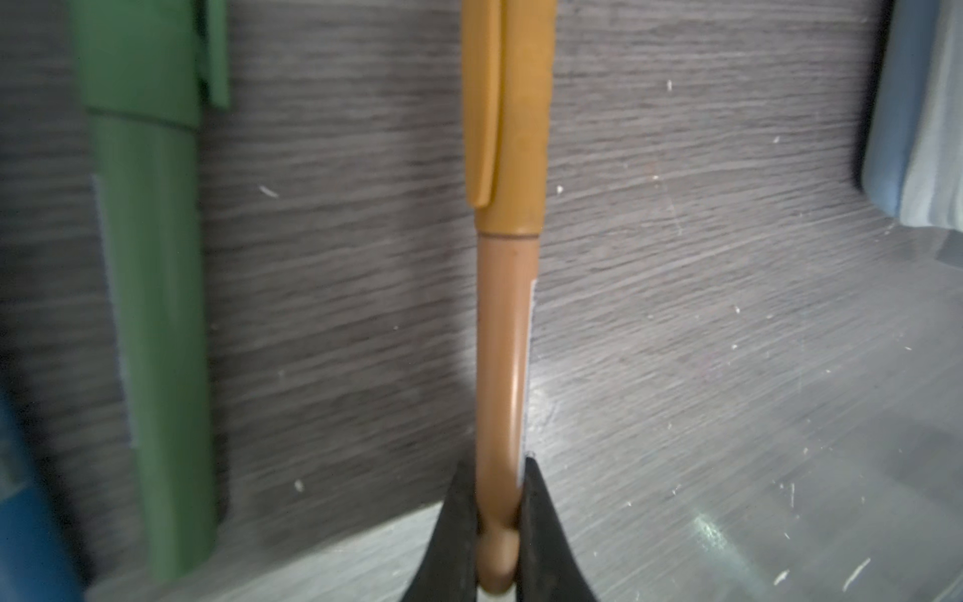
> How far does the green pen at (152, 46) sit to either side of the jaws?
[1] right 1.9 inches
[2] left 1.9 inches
2
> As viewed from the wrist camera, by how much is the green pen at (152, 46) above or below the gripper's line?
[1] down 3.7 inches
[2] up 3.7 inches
2
